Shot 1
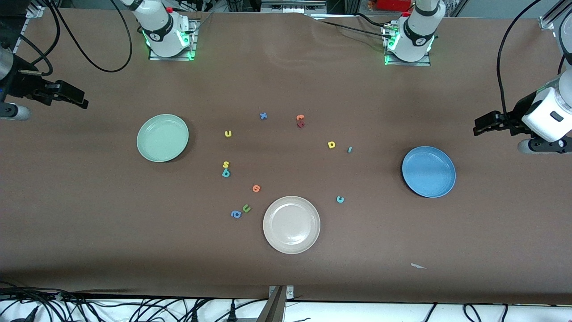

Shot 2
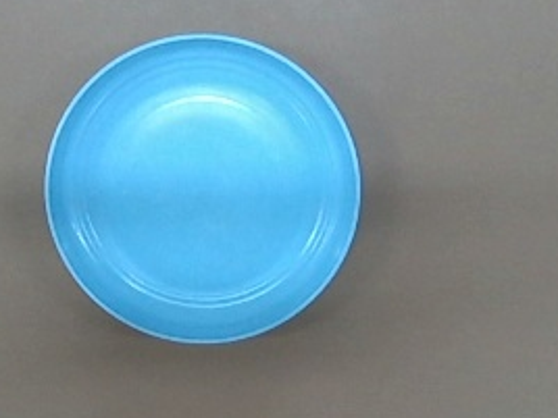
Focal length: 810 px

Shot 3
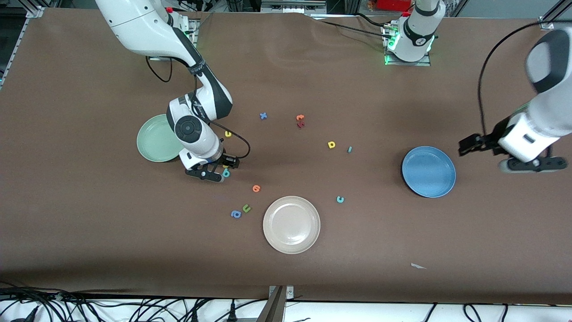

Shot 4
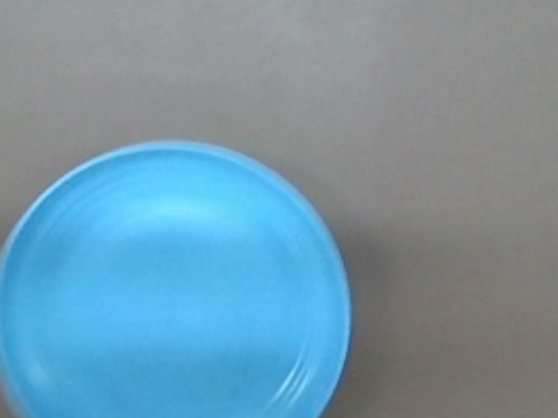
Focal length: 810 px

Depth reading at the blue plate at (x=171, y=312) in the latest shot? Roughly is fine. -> 18 inches
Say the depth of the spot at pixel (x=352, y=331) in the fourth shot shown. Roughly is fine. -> 19 inches
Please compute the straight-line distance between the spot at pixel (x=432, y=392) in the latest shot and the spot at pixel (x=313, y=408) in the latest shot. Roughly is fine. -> 3 inches
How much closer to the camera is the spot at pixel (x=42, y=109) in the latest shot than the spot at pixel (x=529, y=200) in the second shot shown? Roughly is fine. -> 4 inches
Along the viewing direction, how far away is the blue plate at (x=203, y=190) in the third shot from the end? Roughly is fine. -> 21 inches
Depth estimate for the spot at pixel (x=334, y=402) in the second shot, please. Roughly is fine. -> 22 inches
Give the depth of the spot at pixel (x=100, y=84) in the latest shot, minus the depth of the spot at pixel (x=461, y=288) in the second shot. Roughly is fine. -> -4 inches
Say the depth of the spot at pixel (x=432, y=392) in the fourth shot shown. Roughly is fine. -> 19 inches
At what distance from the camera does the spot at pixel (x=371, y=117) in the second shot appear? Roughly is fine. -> 21 inches
